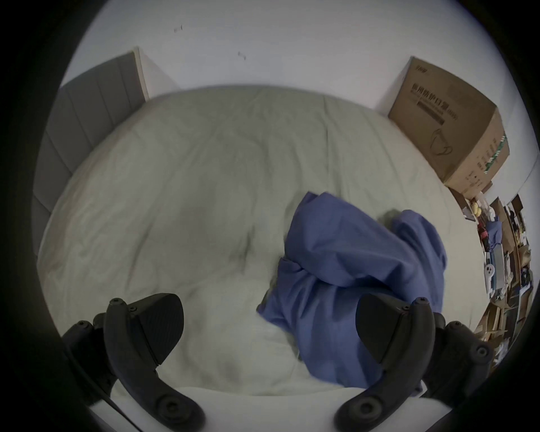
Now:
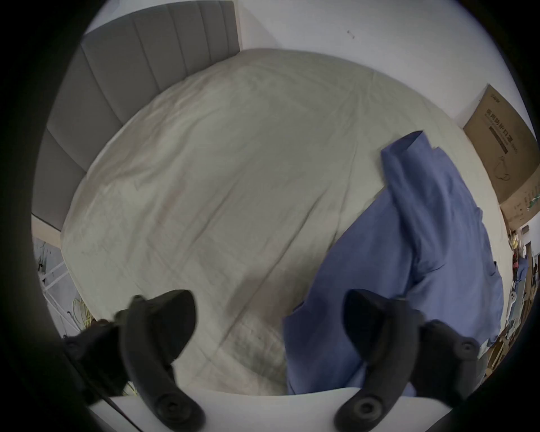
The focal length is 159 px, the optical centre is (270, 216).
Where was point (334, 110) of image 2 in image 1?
[153, 185]
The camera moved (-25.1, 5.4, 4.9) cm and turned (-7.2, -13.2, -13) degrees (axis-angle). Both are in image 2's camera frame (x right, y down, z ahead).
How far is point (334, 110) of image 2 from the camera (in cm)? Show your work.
Match in image 1: (153, 185)
Lens distortion: too large to triangulate
Depth ≈ 22.6 cm
